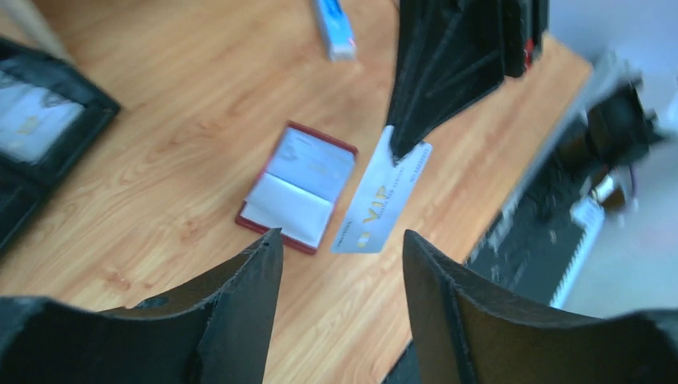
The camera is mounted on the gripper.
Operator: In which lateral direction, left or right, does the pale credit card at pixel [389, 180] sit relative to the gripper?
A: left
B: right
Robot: B: right
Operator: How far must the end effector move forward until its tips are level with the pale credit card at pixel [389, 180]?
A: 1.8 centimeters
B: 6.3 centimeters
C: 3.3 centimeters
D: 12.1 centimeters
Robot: B: 6.3 centimeters
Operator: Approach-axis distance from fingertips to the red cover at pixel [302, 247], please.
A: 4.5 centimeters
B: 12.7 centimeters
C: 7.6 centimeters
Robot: B: 12.7 centimeters
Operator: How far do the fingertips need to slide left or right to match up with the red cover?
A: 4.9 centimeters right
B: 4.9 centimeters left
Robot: B: 4.9 centimeters left
